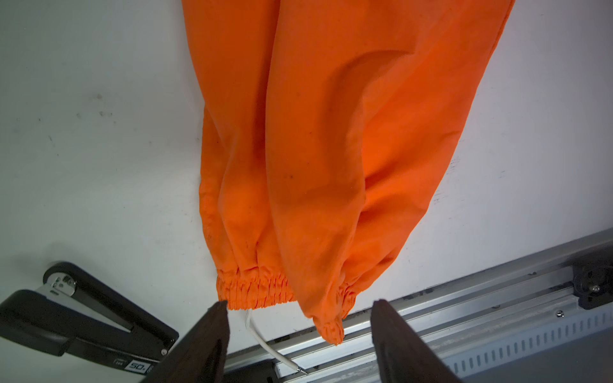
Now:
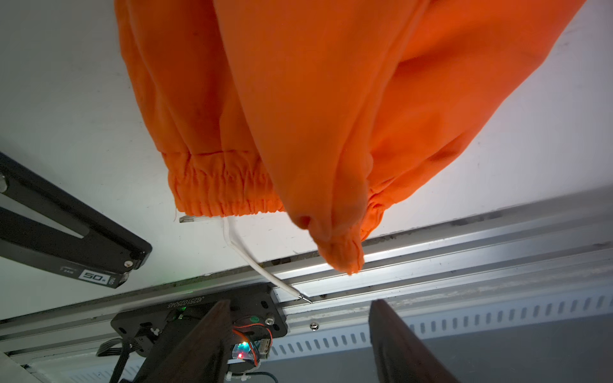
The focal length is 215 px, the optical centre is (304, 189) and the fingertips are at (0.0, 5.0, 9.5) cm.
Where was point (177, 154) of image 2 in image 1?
[232, 271]
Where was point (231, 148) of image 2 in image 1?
[263, 265]
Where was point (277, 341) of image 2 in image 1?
out of view
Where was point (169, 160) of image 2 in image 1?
[226, 275]
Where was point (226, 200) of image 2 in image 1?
[258, 298]
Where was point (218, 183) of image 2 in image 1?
[254, 287]
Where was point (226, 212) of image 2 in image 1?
[257, 306]
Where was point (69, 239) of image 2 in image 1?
[121, 334]
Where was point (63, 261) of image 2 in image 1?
[116, 355]
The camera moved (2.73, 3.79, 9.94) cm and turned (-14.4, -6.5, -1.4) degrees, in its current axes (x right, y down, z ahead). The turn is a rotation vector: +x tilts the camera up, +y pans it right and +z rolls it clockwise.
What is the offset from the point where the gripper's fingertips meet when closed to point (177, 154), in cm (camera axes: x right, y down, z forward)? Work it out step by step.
Same point in image 1: (232, 271)
Lens distortion: small
With the camera's turn undone = (232, 271) rotated by (14.4, 6.5, 1.4) degrees = (260, 211)
Shift in x = 260 - 177 = 83 px
Pixels from centre = 260 - 304 = -44 px
Depth = (focal length · move right - pixels from centre · move ahead) / shift = (215 · 2.73 - (-44) · 9.94) / 83 = (586.95 - (-437.36)) / 83 = 1024.31 / 83 = 12.3 cm
Right of the camera ≈ -7.2 cm
Down from the camera ≈ -1.8 cm
Offset = (right, down, depth) - fingertips = (-7.2, -1.8, 12.3) - (0.0, 5.0, 9.5) = (-7.2, -6.8, 2.8) cm
If I closed now, would that point be between the fingertips? no
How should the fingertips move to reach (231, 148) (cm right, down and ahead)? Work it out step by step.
Same point in image 1: (263, 265)
Lens distortion: small, but non-square pixels can throw off triangulation
Depth by eye ≈ 12.7 cm
Right of the camera = (x - centre x) · depth / focal length = (231 - 304) · 12.7 / 215 = -4.3 cm
Down from the camera = (y - centre y) · depth / focal length = (148 - 189) · 12.7 / 215 = -2.4 cm
Offset = (right, down, depth) - fingertips = (-4.3, -2.4, 12.7) - (0.0, 5.0, 9.5) = (-4.3, -7.4, 3.2) cm
If I closed now, would that point be between the fingertips? no
